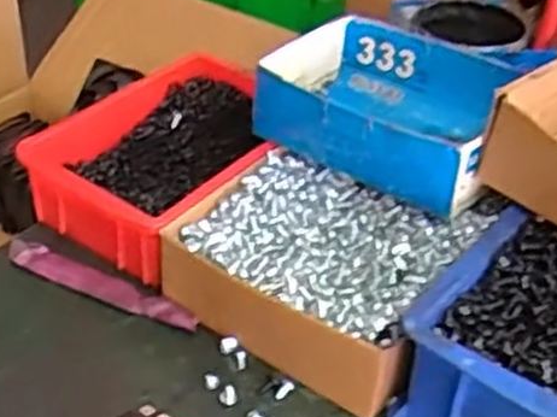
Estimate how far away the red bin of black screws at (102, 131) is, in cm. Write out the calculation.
Edge pixels: (219, 59), (72, 240)
Physical size ~ 16.5 cm
Apparent size = sqrt((219 - 72)**2 + (240 - 59)**2) = 233 px
Focal length ~ 910 px
Depth = focal length * physical size / apparent size = 910 * 16.5 / 233 = 64.4 cm
